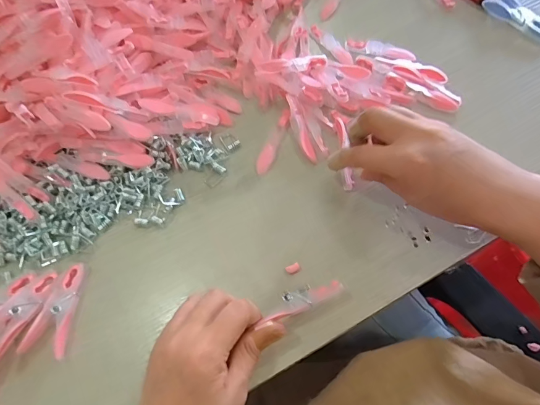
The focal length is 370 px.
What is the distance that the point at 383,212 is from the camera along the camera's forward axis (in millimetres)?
325

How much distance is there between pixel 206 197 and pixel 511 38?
1.230 ft

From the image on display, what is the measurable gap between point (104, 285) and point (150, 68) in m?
0.249

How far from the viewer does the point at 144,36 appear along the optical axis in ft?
1.364

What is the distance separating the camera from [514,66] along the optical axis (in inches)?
15.67

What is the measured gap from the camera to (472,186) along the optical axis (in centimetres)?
25.2

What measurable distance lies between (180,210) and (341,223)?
0.496ft

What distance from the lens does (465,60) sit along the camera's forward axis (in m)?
0.430

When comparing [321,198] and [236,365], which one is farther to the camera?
[321,198]

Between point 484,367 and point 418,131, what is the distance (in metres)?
0.180

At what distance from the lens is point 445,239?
1.008ft

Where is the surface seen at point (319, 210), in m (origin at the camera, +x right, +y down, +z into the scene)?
(0.045, 0.007, 0.334)

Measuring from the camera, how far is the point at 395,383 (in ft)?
0.977

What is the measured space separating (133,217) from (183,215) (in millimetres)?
48

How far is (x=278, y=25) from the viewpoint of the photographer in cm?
46.3

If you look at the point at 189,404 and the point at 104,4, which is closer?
the point at 189,404

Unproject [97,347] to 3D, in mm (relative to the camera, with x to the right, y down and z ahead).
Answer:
(-142, 119, 303)

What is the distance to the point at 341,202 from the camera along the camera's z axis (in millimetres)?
333

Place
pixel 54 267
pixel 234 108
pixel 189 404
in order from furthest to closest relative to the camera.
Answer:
pixel 234 108
pixel 54 267
pixel 189 404

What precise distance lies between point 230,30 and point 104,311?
0.334m

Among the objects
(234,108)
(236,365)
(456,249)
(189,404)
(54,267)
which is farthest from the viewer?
(234,108)

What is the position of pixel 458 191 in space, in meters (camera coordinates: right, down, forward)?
(0.131, -0.008, 0.255)

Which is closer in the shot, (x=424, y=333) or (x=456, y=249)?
(x=456, y=249)
